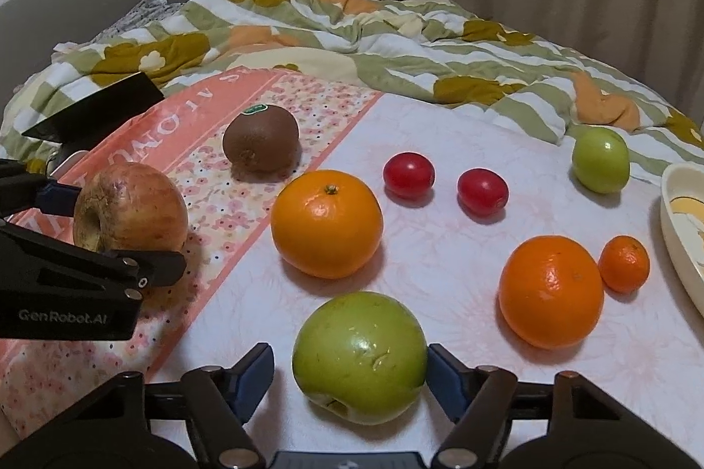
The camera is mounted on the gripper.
Is the scruffy red apple at (129, 206)'s center x pixel coordinate less than the green apple at (359, 361)'s?
yes
Starting above the green apple at (359, 361), does the gripper need to move right in the image to reach the scruffy red apple at (129, 206)?
no
